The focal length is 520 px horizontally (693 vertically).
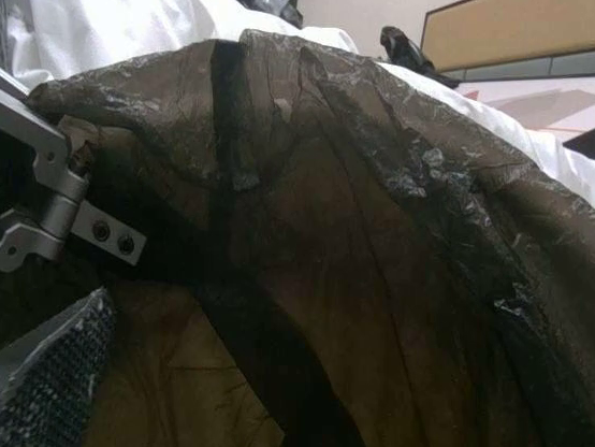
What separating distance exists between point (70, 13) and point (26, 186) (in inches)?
11.77

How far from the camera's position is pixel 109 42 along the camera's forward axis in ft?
1.435

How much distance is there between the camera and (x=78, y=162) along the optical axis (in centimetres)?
19.0

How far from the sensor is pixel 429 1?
2.157 metres

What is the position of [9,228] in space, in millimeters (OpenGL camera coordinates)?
(-96, -1, -179)

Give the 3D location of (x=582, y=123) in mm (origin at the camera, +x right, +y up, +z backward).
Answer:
(418, 111, -751)

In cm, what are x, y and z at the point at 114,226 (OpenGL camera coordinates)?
(-6.9, -0.1, -20.1)

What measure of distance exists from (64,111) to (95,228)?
0.033 meters

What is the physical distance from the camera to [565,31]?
1497 mm

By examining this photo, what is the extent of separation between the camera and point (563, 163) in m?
0.602

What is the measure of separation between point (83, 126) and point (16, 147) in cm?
2.3

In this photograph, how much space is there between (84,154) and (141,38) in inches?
11.30

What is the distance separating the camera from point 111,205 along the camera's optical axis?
0.203 meters

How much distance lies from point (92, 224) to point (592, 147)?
2.325 ft

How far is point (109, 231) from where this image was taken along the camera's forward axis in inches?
7.86

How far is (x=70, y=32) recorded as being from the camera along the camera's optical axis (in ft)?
1.432

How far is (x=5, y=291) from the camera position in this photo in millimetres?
194
